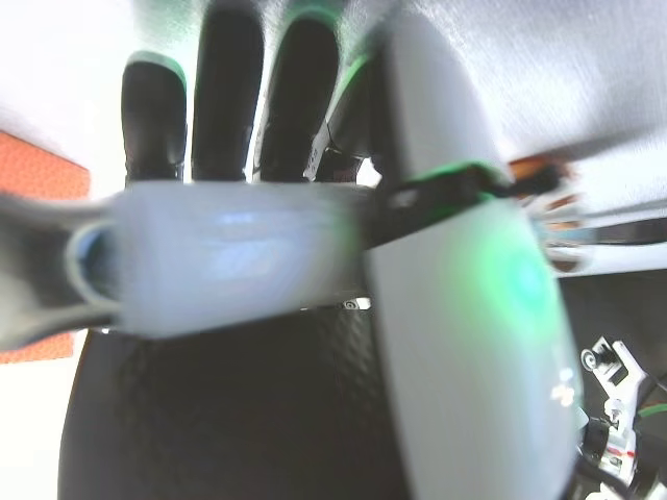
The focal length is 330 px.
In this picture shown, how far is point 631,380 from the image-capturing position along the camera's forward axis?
0.321 metres

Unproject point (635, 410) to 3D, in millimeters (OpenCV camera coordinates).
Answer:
(297, 141, 309)

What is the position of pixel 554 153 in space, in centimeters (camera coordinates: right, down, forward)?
(10.7, -5.6, 15.7)

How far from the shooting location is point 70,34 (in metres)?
0.086

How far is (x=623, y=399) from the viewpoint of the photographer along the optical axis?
1.044 feet

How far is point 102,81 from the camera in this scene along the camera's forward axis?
0.107 metres

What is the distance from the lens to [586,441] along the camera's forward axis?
295 mm

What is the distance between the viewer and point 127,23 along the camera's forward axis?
83mm

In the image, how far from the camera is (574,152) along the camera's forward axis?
0.508 ft

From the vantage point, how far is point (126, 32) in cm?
8.6

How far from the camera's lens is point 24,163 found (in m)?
0.145

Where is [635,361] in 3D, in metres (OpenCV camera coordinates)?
(0.311, 0.097, 0.326)
